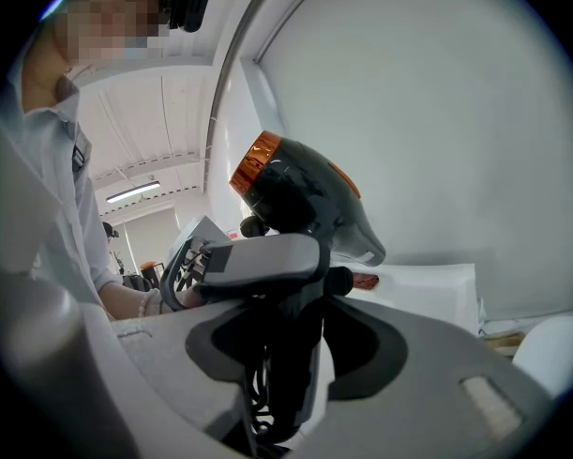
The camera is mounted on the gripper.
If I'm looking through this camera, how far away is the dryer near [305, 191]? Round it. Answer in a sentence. From the viewpoint of this photo, the dryer near [305, 191] is 11 centimetres away.
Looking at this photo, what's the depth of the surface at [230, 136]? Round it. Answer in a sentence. The camera is separated from the surface at [230, 136] by 133 centimetres.
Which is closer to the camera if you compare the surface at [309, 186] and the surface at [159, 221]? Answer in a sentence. Depth-wise, of the surface at [309, 186] and the surface at [159, 221], the nearer is the surface at [309, 186].
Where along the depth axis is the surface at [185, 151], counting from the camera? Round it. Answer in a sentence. From where the picture was taken, the surface at [185, 151] is about 228 centimetres away.
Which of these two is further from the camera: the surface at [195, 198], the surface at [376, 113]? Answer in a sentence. Between the surface at [376, 113] and the surface at [195, 198], the one that lies farther from the camera is the surface at [195, 198].
